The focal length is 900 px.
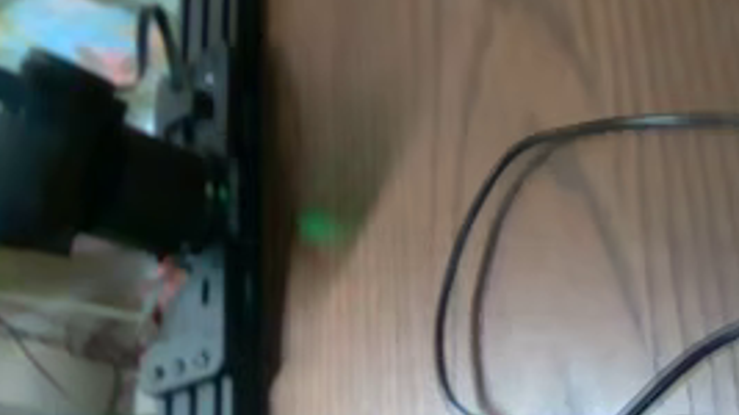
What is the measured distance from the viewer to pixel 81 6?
46.84 inches

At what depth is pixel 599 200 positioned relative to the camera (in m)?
0.354

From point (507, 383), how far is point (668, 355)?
6.6cm

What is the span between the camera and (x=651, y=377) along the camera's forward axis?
318 millimetres

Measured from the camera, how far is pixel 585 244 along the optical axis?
1.154 feet

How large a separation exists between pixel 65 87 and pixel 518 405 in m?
0.244

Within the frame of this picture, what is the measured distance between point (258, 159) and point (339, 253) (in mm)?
92

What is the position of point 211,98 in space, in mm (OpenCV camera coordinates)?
(-89, -62, 510)

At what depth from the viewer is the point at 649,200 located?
339 millimetres

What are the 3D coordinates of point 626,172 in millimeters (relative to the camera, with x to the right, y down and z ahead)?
(100, -14, 349)

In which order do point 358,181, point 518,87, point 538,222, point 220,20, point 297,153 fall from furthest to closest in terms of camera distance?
1. point 220,20
2. point 297,153
3. point 358,181
4. point 518,87
5. point 538,222

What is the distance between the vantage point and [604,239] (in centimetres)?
34.7

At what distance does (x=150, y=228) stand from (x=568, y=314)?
21.6 centimetres

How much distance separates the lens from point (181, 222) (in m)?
0.461

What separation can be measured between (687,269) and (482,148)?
112 millimetres

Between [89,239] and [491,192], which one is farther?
[89,239]

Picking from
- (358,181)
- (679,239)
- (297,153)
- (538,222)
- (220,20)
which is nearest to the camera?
(679,239)

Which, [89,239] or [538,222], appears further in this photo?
[89,239]

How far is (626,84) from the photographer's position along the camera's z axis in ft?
1.184

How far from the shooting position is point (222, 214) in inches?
18.67

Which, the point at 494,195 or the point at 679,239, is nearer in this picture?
the point at 679,239

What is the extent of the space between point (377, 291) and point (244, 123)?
145mm

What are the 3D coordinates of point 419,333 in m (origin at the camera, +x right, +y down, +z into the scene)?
(0.022, 0.054, 0.392)
